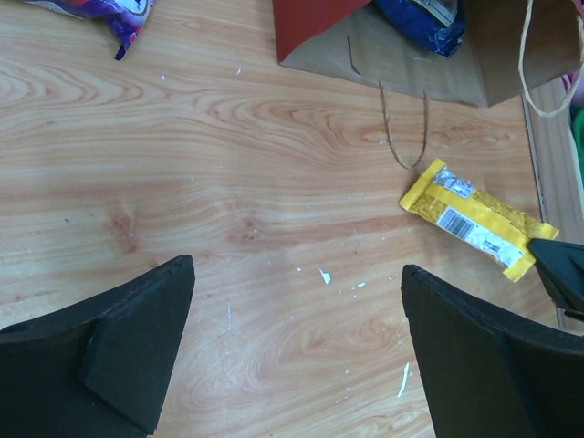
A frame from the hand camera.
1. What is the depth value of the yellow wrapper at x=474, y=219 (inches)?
13.2 in
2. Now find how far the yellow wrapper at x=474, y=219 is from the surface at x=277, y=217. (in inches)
7.4 in
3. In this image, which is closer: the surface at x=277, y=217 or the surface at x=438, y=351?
the surface at x=438, y=351
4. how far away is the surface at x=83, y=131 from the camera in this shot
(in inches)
9.1 in
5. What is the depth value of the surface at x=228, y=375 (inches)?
10.3 in
